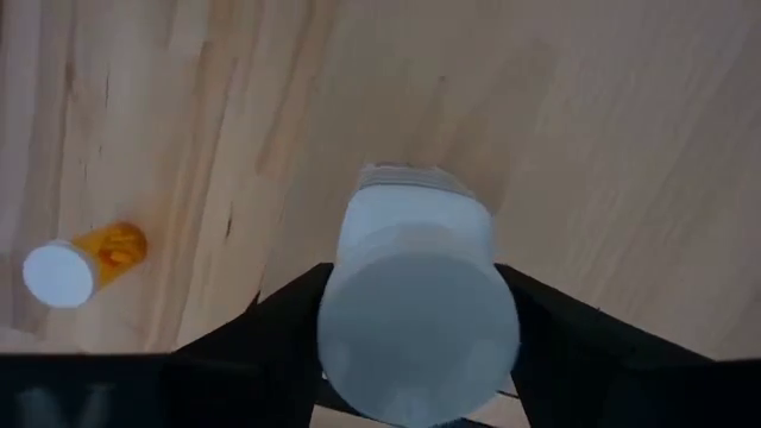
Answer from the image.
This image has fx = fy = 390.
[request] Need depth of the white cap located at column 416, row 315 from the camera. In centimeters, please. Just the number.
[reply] 7
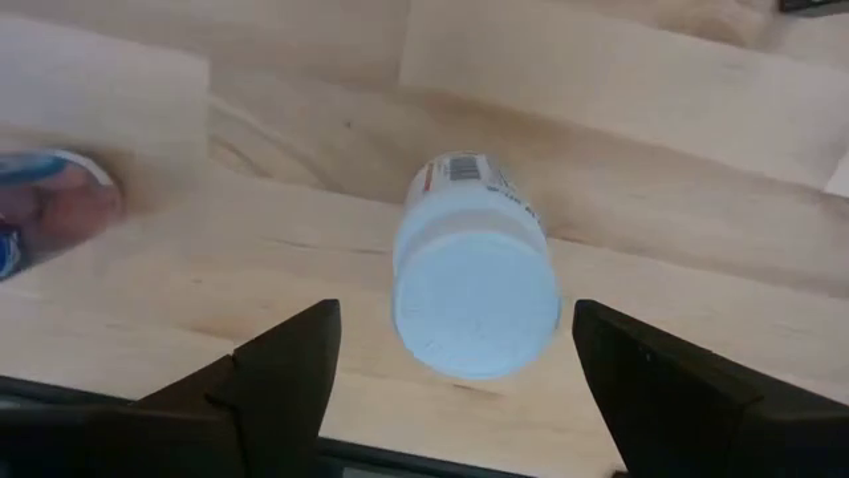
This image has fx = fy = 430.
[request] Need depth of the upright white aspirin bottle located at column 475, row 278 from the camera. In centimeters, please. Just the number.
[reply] 11
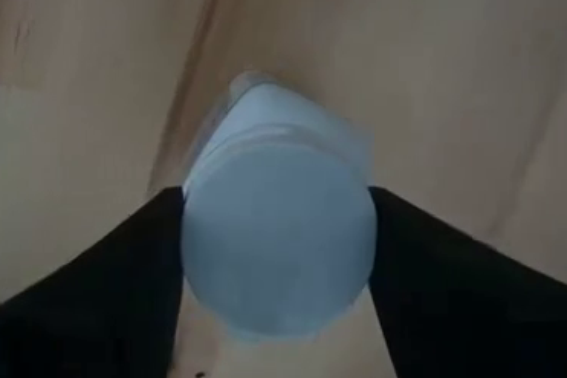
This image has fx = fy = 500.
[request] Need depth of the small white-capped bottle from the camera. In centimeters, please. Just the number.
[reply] 9
